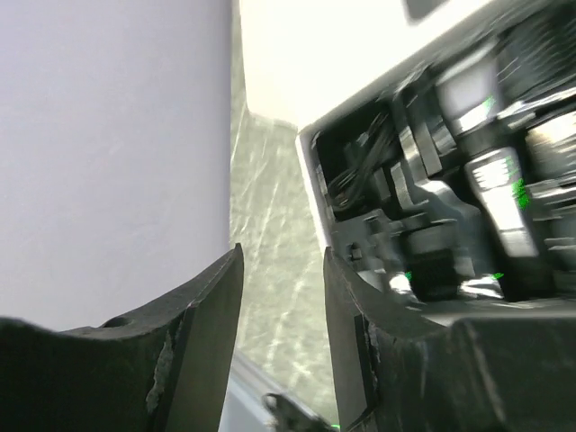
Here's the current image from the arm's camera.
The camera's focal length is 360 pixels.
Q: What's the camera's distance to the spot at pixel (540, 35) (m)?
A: Roughly 0.221 m from the viewpoint.
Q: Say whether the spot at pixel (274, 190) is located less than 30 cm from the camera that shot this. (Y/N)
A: N
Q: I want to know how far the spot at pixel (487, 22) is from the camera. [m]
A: Its depth is about 0.243 m.
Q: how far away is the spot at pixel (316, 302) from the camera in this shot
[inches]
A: Its depth is about 18.6 in.
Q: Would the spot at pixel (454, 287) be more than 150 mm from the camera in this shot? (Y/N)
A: Y
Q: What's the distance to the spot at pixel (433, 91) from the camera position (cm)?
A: Looks like 28.0 cm.
